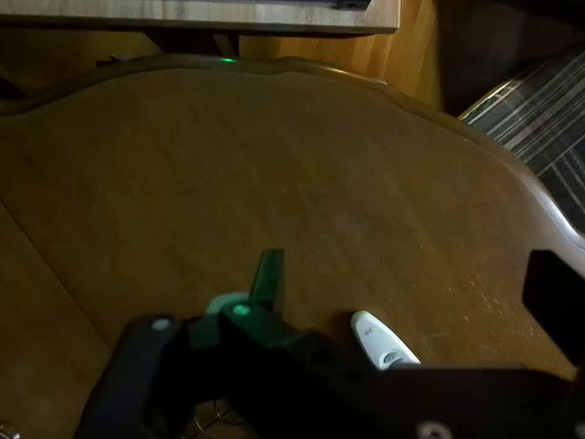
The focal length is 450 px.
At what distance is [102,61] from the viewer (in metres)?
1.211

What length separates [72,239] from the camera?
0.557 meters

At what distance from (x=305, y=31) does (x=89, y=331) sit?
459 mm

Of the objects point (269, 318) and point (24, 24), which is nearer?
point (269, 318)

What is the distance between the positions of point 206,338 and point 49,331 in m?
0.544

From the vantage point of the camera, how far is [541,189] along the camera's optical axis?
559 mm

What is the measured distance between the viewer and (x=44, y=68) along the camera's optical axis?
1.211m

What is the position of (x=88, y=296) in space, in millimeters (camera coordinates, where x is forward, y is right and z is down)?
(566, -249, 94)

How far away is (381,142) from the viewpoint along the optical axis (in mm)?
548

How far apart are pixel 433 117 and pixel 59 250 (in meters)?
0.484

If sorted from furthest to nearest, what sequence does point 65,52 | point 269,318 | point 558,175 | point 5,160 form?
point 65,52 → point 558,175 → point 5,160 → point 269,318

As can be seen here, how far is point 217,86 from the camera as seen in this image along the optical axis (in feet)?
1.767

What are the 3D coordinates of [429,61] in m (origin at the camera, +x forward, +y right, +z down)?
(1.279, 0.398, -0.459)

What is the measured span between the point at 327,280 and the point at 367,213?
0.100 meters

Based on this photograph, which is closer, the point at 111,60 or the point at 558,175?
the point at 558,175

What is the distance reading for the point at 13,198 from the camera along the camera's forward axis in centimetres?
55.0

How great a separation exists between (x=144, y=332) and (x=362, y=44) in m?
1.296

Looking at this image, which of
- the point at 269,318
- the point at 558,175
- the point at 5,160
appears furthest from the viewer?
the point at 558,175

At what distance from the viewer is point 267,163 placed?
0.550 m

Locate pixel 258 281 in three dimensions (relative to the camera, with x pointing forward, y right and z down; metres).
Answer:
(0.134, -0.010, 0.019)

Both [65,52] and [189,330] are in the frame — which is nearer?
[189,330]

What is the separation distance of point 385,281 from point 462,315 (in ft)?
0.373

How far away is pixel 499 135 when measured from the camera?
2.739 ft
